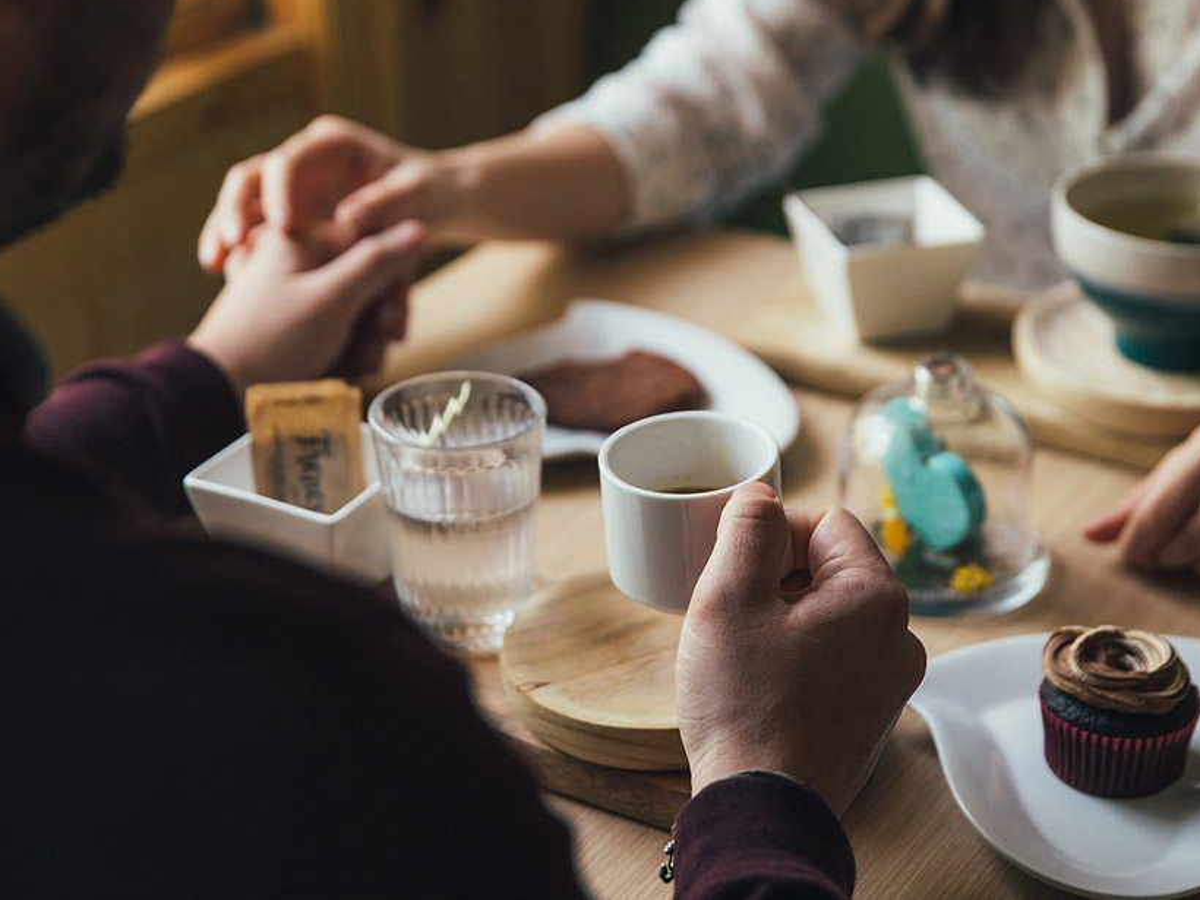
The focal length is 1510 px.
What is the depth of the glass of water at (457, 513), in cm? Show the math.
Opposite edges: (459, 371), (459, 652)
Real span: about 17.5 cm
Span in the image = 652 - 371 = 281 px
Distance from the camera = focal length * real span / span in the image = 1510 * 17.5 / 281 = 94.0 cm
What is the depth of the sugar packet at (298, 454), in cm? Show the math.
Opposite edges: (326, 378), (326, 515)
Real span: about 8.9 cm
Span in the image = 515 - 378 = 137 px
Distance from the camera = focal length * real span / span in the image = 1510 * 8.9 / 137 = 98.1 cm
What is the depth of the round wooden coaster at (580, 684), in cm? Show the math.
Opposite edges: (597, 572), (597, 765)
Real span: about 11.1 cm
Span in the image = 765 - 572 = 193 px
Distance from the camera = focal length * real span / span in the image = 1510 * 11.1 / 193 = 86.8 cm
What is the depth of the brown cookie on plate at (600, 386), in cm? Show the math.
Opposite edges: (518, 377), (706, 405)
Real span: about 14.9 cm
Span in the image = sqrt((706 - 518)^2 + (405 - 377)^2) = 190 px
Distance from the camera = focal length * real span / span in the image = 1510 * 14.9 / 190 = 118.4 cm
